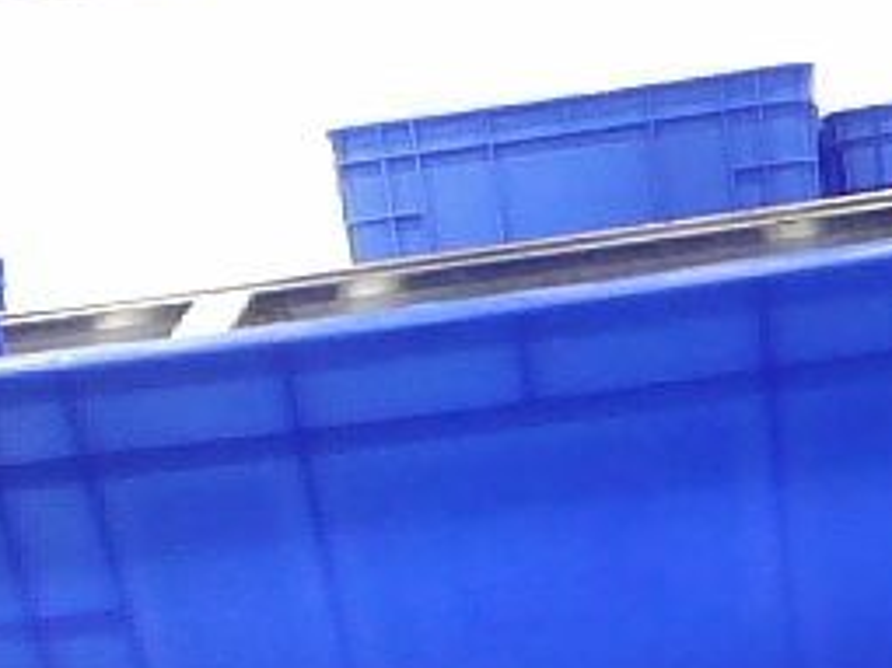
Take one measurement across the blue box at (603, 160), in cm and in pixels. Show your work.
True size ≈ 42.6 cm
Edge pixels: (346, 197), (817, 130)
Size in the image = √((817 − 346)² + (197 − 130)²) = 476 px
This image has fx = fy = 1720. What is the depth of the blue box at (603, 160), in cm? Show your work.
Depth = focal length × true size ÷ size in the image = 1720 × 42.6 ÷ 476 = 153.9 cm
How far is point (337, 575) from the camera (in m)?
0.53
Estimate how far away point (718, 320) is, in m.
0.49
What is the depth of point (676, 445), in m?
0.51
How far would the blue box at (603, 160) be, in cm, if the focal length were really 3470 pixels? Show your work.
Depth = focal length × true size ÷ size in the image = 3470 × 42.6 ÷ 476 = 310.6 cm
